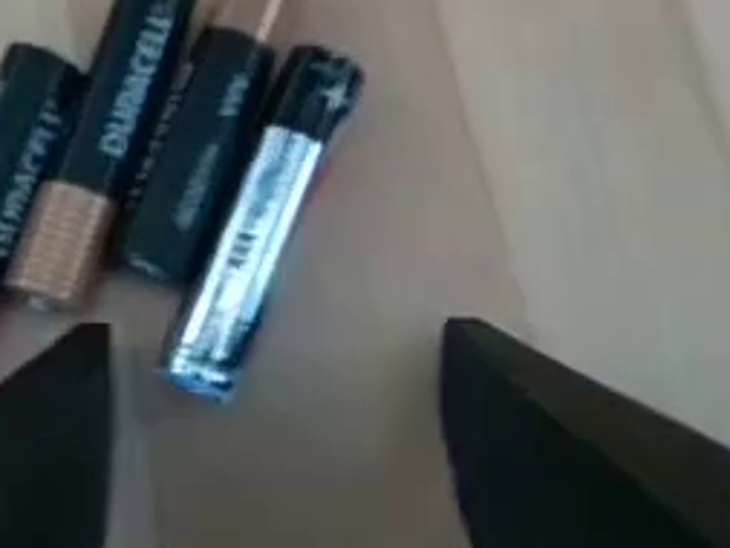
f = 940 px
Guess how far the spot at pixel 644,460 is from the lens. [cm] No need to be exact. Format: JSON
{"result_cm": 8}
Depth to the spot at pixel 523,131, please. [cm] No need to be exact. Format: JSON
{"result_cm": 12}
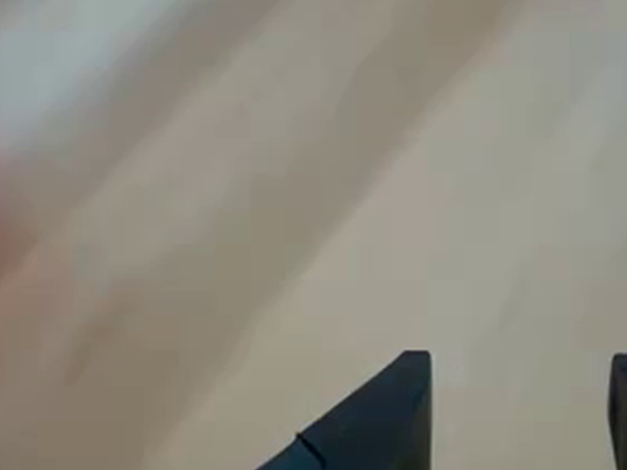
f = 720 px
Guess how far the spot at pixel 382,32 is from the lens. [cm] No need to be exact. Format: JSON
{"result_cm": 34}
Depth to the spot at pixel 83,65, please. [cm] No need to be exact. Format: JSON
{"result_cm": 36}
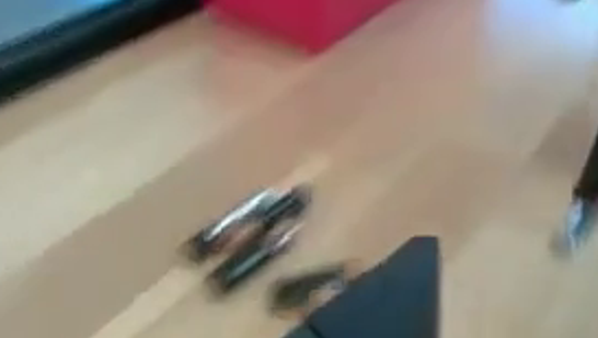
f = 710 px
Guess how far the spot at pixel 288,325 is from the lens. [cm] No need to be exact. Format: JSON
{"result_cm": 29}
Depth to the spot at pixel 456,209, please. [cm] No need to be exact. Format: JSON
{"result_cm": 34}
